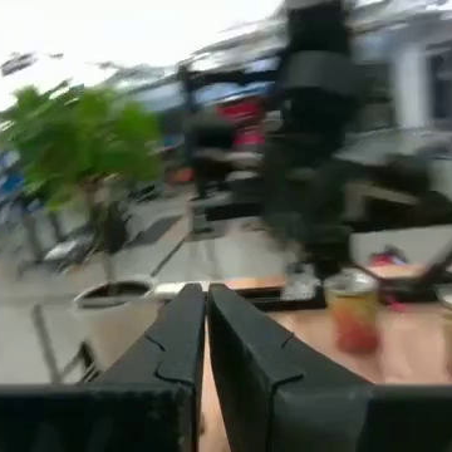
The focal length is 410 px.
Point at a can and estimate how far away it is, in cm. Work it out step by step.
Pixel: (349, 288)
Edge pixels: (350, 269), (353, 351)
Span in the image = sqrt((353 - 350)^2 + (351 - 269)^2) = 82 px
Physical span: about 11.9 cm
Depth = focal length * physical span / span in the image = 410 * 11.9 / 82 = 59.5 cm
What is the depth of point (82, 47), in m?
4.608
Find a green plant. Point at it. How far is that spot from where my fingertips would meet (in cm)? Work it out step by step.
Where the fingertips would meet: pixel (205, 301), depth: about 11.0 cm
Green plant: pixel (82, 133), depth: about 51.2 cm
Forward = object depth - fingertip depth = 51.2 - 11.0 = 40.2 cm
Right of the fingertips: about -11.8 cm
Down from the fingertips: about -14.0 cm
Straight-line distance = sqrt(forward^2 + right^2 + down^2) = sqrt(40.2^2 + (-11.8)^2 + (-14.0)^2) = 44.2 cm
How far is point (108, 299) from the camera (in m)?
0.642
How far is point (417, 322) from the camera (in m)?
0.623
